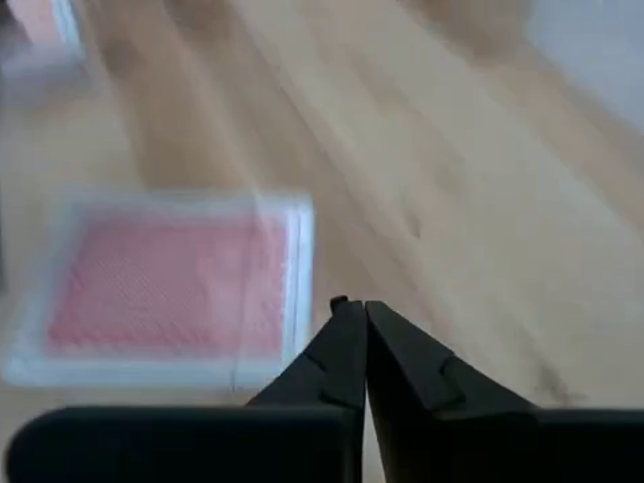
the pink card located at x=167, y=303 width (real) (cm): 10.1
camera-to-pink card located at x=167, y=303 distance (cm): 15.8
